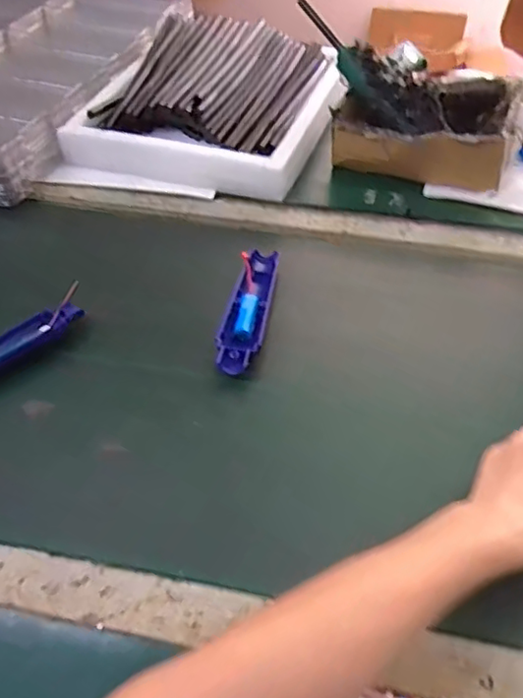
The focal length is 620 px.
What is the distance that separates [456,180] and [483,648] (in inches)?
20.10

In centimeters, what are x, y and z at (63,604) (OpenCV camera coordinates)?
(-12.9, 16.8, 41.7)

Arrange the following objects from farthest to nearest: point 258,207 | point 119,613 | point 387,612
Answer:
point 258,207, point 119,613, point 387,612

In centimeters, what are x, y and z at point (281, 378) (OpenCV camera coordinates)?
(2.0, 2.7, 57.9)

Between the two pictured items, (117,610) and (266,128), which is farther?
(266,128)

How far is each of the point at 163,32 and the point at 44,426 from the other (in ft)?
2.08

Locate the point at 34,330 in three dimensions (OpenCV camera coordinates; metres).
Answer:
(-0.203, -0.017, 0.574)

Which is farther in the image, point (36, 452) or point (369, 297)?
point (369, 297)

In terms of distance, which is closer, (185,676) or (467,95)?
(185,676)

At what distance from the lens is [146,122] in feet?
2.59

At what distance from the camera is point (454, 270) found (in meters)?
0.65

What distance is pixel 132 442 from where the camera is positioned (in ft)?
1.74

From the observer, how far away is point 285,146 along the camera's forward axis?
0.72 metres

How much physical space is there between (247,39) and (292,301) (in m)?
0.52

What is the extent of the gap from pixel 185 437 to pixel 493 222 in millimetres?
432

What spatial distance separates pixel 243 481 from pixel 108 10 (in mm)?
920

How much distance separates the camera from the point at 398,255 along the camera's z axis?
65.8 cm

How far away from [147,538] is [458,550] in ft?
1.02

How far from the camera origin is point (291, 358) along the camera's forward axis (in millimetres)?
582

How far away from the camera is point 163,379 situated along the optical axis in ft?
1.80

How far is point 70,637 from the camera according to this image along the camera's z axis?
1.292 feet

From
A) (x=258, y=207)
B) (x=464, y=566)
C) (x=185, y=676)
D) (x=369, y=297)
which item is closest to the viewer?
(x=185, y=676)

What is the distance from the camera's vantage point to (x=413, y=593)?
1.020 ft
